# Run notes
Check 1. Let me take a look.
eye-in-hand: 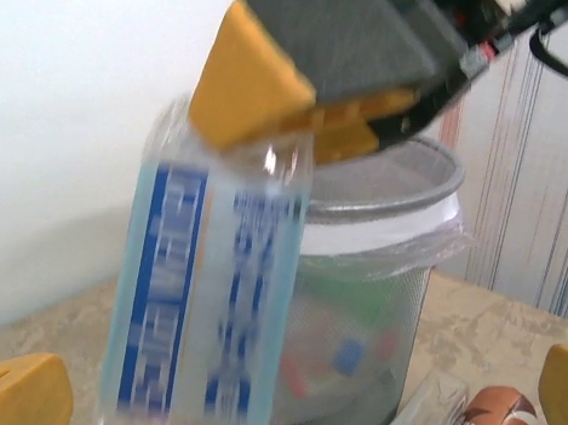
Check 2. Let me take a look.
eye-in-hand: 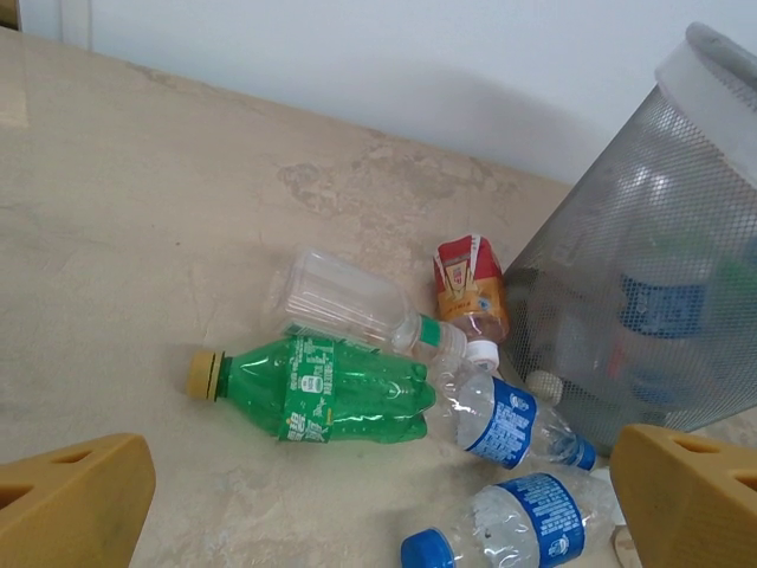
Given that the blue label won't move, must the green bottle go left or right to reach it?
Right
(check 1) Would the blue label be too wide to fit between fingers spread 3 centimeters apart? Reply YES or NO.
NO
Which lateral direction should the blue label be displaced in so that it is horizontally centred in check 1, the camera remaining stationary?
Right
